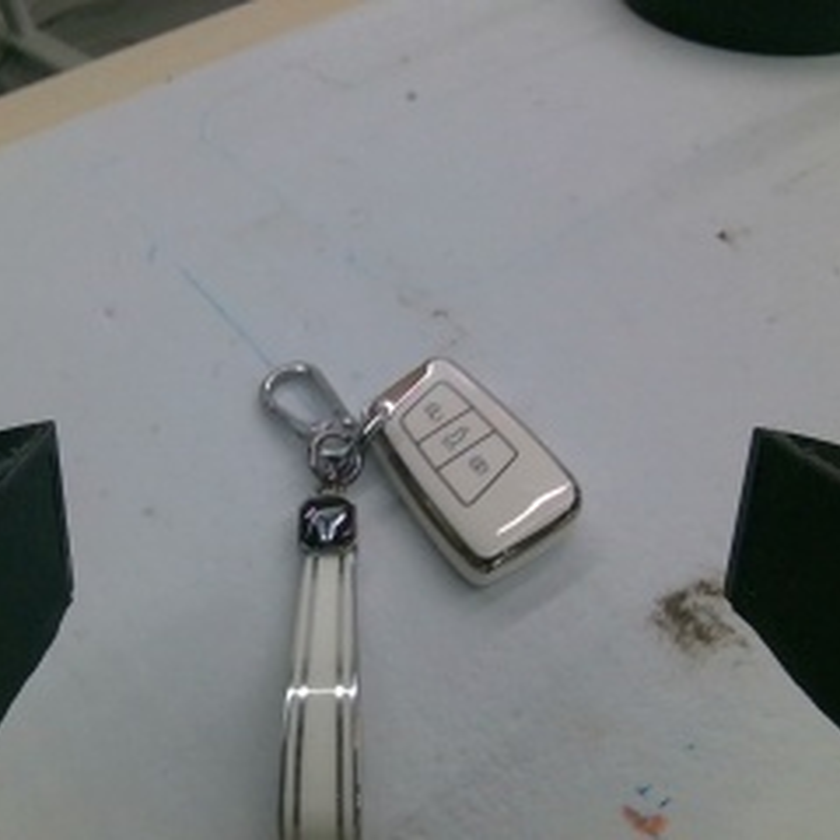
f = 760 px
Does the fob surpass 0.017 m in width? Yes
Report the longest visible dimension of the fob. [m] ~0.065 m
